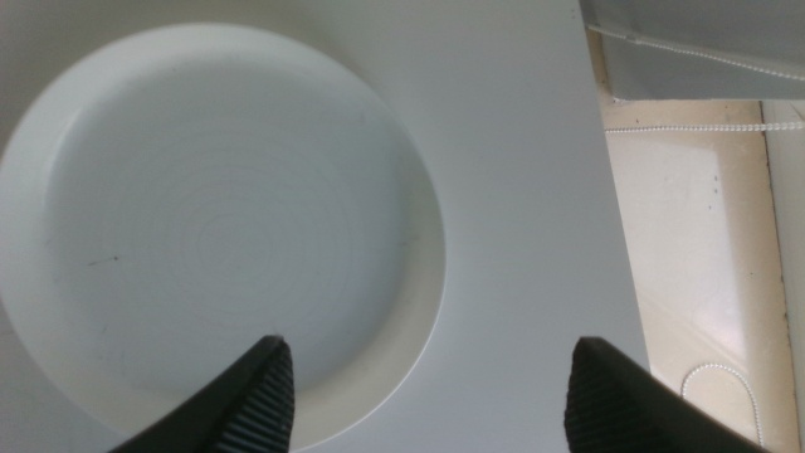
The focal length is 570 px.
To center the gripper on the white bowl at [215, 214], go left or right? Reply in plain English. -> The white bowl at [215, 214] is positioned to the gripper's left.
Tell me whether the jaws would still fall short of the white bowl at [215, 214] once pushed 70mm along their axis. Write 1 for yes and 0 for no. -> 1
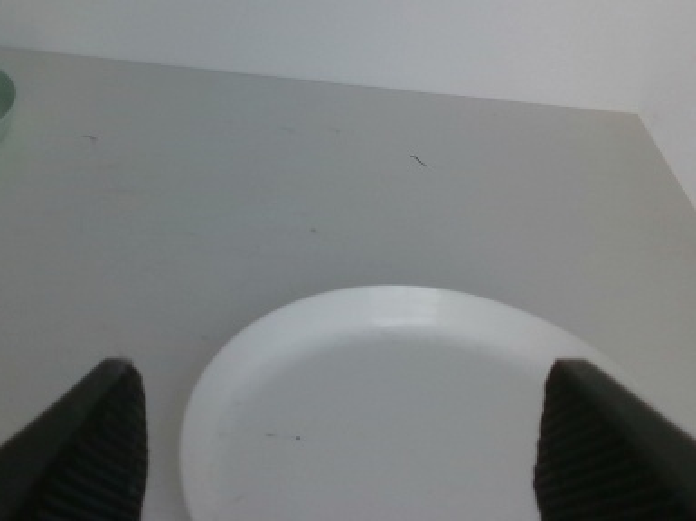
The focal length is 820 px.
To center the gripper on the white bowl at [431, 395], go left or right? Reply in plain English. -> The white bowl at [431, 395] is positioned to the gripper's right.
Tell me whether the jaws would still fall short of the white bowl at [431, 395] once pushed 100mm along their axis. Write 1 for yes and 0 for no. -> 1
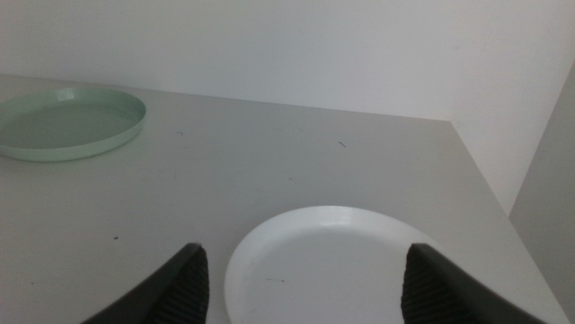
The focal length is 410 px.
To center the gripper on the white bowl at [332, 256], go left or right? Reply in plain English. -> The white bowl at [332, 256] is positioned to the gripper's right.
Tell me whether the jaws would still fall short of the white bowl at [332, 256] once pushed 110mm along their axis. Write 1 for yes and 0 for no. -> 1
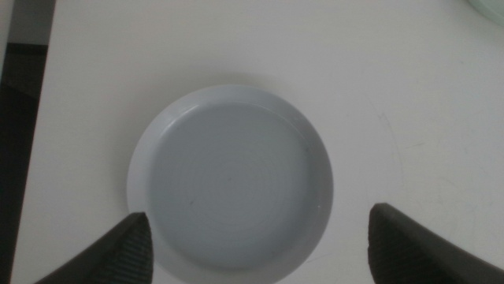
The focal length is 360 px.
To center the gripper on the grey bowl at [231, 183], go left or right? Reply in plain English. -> The grey bowl at [231, 183] is positioned to the gripper's left.
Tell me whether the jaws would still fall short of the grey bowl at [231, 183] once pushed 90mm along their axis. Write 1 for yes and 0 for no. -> 1
